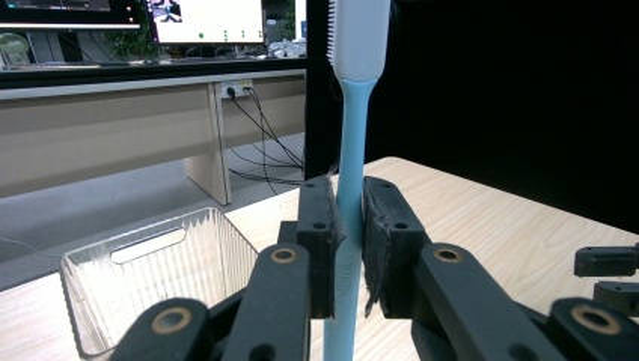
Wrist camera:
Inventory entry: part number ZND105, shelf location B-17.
Q: depth check: the blue handle seen at column 347, row 187 vs the point at column 323, row 101, which is farther
A: point at column 323, row 101
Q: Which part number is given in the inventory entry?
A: Part number ZND105
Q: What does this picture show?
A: A black robotic gripper holds a light blue and white brush upright above a wooden-topped table, with a clear plastic basket to the left and a desk with screens in the background.
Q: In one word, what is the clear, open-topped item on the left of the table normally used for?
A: Storage
Q: Who is nearer to the camera, the point seen at column 151, row 277 or the point at column 241, row 137?
A: point seen at column 151, row 277
Q: is the point at column 348, row 176 further away than 0.047 m from cam
A: yes
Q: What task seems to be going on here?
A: A gripper is holding a brush, perhaps to move it or place it somewhere.
